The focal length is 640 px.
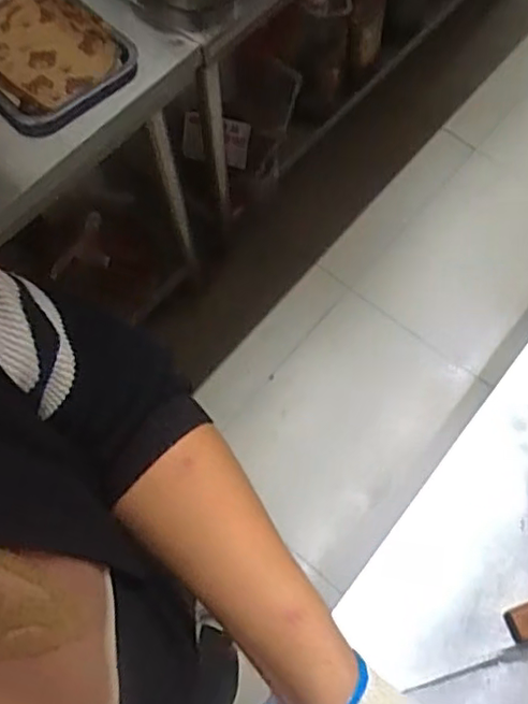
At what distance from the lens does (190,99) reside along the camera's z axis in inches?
61.22

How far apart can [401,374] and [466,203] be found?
21.90 inches

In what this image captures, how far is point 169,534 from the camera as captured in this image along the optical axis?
1.280ft

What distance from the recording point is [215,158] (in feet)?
4.992

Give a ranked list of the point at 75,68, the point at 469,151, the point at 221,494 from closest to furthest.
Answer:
the point at 221,494
the point at 75,68
the point at 469,151

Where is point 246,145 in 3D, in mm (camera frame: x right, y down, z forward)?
(-42, -502, 1540)

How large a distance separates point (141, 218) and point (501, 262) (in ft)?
3.044

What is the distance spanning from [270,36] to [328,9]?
157 millimetres

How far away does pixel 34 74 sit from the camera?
0.989 m

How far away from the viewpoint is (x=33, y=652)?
0.262 meters

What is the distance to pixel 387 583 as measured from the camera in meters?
0.656

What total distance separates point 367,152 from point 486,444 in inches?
39.20

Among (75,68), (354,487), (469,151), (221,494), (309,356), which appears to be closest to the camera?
(221,494)

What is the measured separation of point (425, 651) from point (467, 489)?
0.557ft

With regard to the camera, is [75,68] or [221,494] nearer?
[221,494]

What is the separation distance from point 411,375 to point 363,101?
672 mm

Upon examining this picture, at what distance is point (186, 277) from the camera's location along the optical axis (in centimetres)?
154.7

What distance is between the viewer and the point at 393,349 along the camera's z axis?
1608 mm

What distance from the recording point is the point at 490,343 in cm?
154.8

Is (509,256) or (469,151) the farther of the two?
(469,151)

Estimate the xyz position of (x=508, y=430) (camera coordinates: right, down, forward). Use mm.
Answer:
(274, 87, 722)

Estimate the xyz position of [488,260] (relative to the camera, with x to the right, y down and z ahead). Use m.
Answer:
(0.589, -0.240, 1.666)

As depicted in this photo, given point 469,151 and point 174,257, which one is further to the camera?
point 469,151
